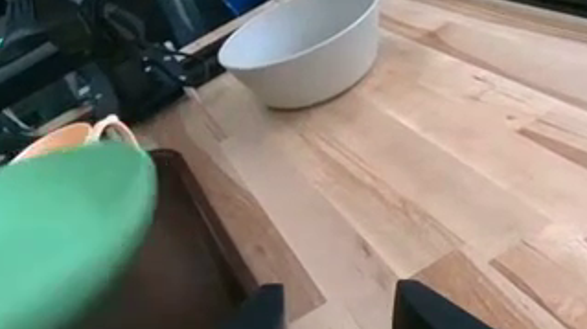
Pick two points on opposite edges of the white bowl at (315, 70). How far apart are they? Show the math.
Real span ~ 13.9 cm
Opposite edges: (243, 83), (377, 15)
Span in pixels = sqrt((377 - 243)**2 + (83 - 15)**2) = 150 px
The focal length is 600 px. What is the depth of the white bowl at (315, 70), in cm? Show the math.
Depth = focal length * real span / span in pixels = 600 * 13.9 / 150 = 55.6 cm
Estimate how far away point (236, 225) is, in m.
0.476
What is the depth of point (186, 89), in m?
0.753
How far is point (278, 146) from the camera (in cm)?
55.0
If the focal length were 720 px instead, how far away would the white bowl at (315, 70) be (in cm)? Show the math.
Depth = focal length * real span / span in pixels = 720 * 13.9 / 150 = 66.7 cm
